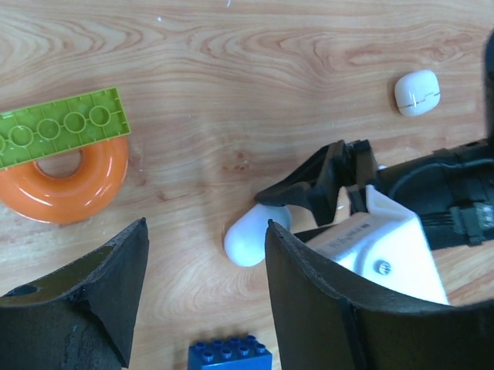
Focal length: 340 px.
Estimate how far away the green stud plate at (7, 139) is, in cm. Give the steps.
Real size: about 3.2 cm
Opposite edges: (34, 105), (48, 155)
Size in pixels = sqrt((48 - 34)^2 + (155 - 105)^2) = 52 px
Distance = focal length * real size / size in pixels = 340 * 3.2 / 52 = 20.9 cm
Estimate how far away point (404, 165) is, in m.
0.199
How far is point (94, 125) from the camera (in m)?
0.219
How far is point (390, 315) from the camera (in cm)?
4.9
